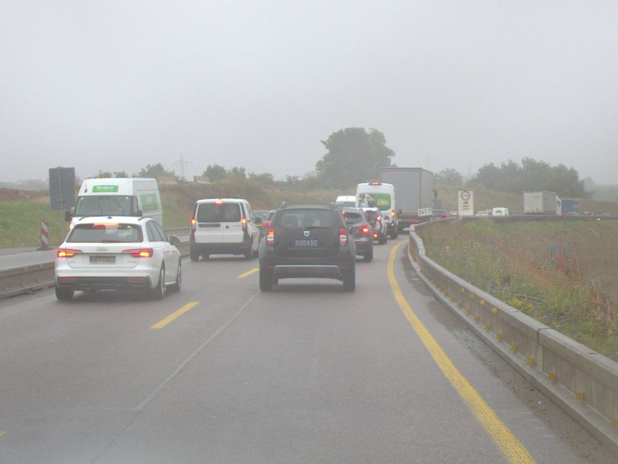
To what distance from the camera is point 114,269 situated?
27.6 metres

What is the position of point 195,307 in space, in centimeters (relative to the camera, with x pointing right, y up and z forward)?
(-174, -116, 2635)

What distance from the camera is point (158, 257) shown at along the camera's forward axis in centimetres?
2774

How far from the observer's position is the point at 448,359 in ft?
57.6

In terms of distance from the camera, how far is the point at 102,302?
27.7 m

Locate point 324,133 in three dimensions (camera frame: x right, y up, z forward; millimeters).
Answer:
(281, 1771, 31040)

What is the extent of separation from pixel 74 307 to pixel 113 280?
0.75 metres

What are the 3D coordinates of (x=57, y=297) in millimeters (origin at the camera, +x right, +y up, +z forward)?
(-4091, -1053, 27767)

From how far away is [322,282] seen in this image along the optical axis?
31032mm

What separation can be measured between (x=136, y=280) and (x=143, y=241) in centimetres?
72

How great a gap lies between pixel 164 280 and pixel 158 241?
68 centimetres

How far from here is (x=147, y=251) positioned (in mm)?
27692

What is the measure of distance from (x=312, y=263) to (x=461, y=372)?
14.9 metres

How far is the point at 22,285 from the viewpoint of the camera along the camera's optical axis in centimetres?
2973

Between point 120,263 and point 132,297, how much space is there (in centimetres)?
58

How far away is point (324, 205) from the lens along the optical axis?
102 ft

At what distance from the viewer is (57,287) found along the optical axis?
3261 centimetres
